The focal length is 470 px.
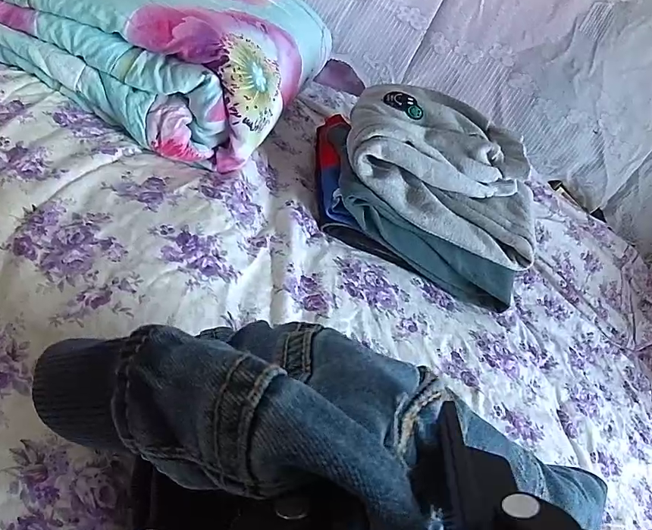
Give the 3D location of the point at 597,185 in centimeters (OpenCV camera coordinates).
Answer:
(49.9, -16.0, 75.8)

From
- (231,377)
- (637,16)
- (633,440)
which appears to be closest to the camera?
(231,377)

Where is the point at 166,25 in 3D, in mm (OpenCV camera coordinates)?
(-146, -208, 352)

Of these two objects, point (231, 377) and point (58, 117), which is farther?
point (58, 117)

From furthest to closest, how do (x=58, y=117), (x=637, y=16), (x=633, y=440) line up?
(x=637, y=16), (x=633, y=440), (x=58, y=117)

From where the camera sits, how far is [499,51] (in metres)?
0.689

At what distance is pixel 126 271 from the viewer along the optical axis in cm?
26.9

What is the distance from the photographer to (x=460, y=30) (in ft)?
2.254

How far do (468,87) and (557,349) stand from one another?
1.498 feet

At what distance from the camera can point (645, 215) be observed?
0.784m

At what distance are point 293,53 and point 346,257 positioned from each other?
249mm

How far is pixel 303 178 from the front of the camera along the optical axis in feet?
1.746

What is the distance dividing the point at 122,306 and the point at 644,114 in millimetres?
862

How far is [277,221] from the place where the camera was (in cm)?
42.8

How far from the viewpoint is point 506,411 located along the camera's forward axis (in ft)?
1.276

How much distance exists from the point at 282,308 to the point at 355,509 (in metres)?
0.266

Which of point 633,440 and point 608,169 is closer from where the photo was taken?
point 633,440

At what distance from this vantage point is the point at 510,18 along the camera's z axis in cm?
65.8

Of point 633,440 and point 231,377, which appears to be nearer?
point 231,377

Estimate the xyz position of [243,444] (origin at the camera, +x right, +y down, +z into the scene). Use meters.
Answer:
(-0.018, 0.036, 0.089)

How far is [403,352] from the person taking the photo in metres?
0.385

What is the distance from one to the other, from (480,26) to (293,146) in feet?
1.290

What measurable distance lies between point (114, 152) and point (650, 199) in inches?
36.14
